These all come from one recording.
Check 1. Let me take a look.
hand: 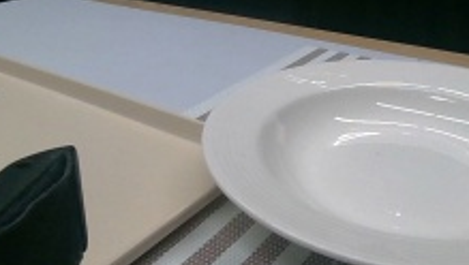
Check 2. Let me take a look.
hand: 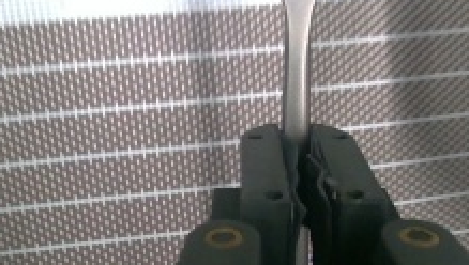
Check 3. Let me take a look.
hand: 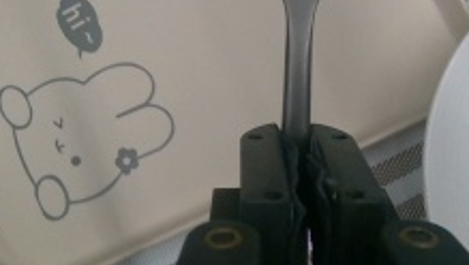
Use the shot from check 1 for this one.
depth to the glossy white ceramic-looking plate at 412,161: 0.264 metres
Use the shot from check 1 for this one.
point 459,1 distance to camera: 1.818 metres
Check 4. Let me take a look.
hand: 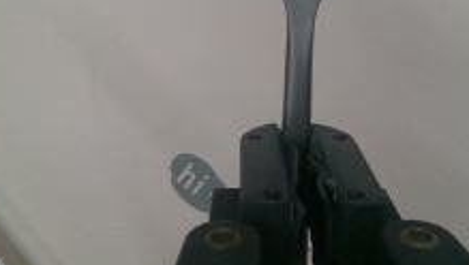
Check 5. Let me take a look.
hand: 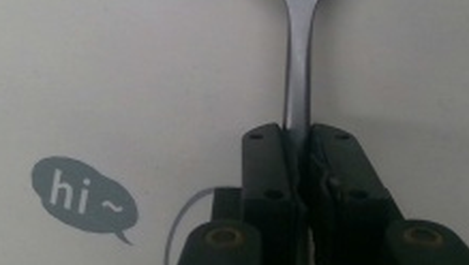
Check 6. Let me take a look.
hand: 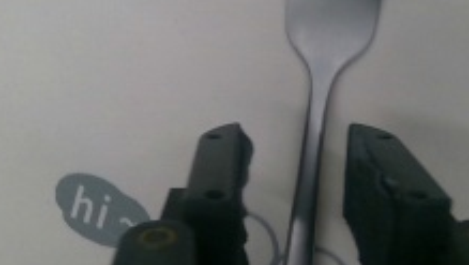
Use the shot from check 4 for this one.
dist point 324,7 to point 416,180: 0.086 metres
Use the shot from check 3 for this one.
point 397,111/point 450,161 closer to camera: point 450,161
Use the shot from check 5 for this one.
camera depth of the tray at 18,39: 0.129 metres
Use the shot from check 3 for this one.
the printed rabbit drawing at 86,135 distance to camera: 0.226 metres
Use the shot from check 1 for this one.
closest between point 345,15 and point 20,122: point 20,122
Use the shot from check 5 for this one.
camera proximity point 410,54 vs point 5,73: point 410,54
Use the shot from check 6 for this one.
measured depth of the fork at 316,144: 0.123 metres
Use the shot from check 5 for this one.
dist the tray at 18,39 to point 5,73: 0.010 metres
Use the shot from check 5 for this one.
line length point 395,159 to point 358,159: 0.033 metres
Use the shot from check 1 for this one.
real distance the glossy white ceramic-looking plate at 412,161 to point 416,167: 0.006 metres
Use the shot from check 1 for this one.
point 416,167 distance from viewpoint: 0.259 metres
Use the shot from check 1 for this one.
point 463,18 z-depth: 1.826 metres
